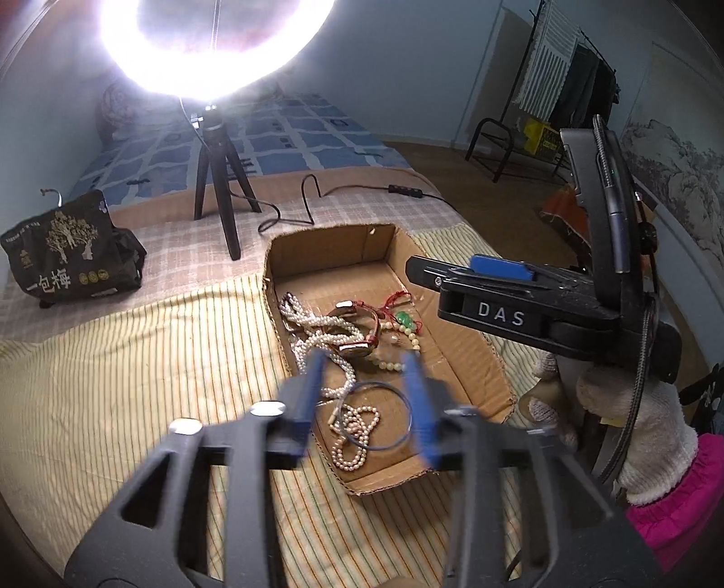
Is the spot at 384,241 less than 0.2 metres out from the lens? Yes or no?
no
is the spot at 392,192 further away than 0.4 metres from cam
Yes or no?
yes
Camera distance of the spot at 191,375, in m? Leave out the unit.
0.231
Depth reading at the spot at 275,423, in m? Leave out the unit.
0.072
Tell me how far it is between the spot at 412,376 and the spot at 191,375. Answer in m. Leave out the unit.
0.237
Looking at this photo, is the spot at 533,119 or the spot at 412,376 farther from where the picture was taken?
spot at 533,119
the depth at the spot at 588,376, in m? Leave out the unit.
0.090
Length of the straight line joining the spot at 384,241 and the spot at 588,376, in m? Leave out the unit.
0.295
